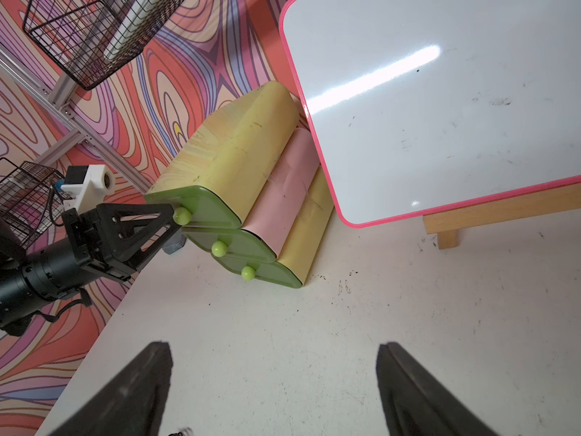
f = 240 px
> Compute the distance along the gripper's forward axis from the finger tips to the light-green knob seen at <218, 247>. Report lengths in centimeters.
~25.2 centimeters
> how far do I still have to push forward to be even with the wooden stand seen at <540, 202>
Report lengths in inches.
~6.2 inches
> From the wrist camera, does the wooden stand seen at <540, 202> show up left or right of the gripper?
Right
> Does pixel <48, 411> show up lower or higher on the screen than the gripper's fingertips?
Lower
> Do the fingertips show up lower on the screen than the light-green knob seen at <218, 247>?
Yes
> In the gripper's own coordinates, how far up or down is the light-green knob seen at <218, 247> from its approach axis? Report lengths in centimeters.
Down: 11.7 centimeters
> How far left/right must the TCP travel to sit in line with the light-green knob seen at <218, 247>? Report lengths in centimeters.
Left: 9.3 centimeters
